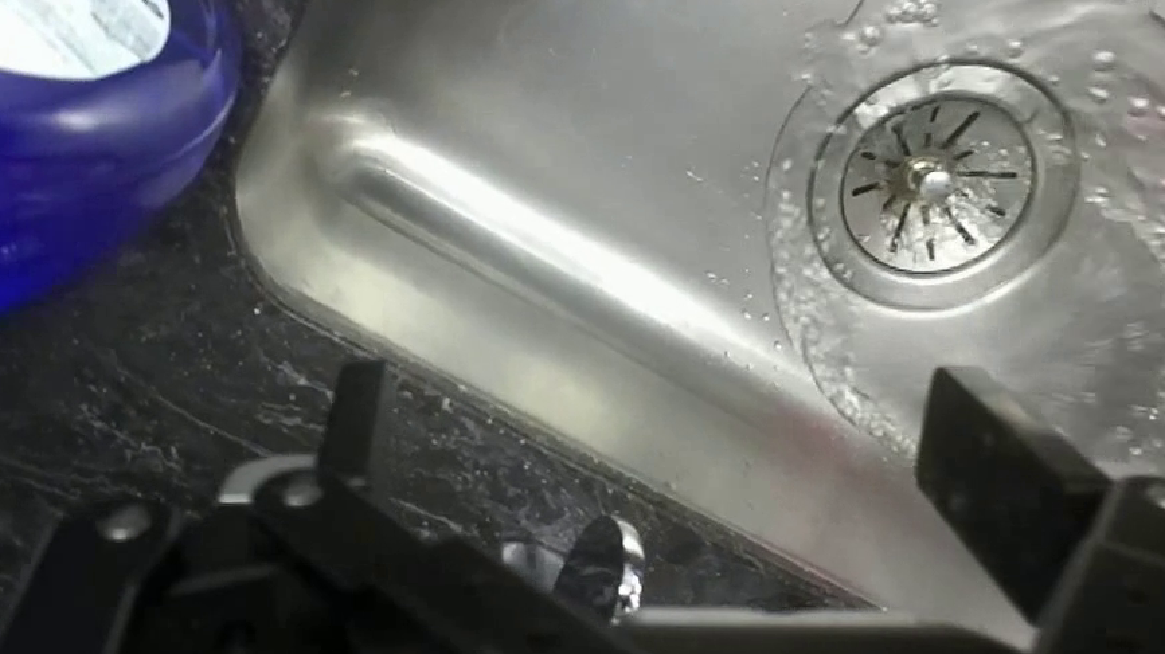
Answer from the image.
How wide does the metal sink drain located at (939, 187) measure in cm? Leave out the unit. 11.4
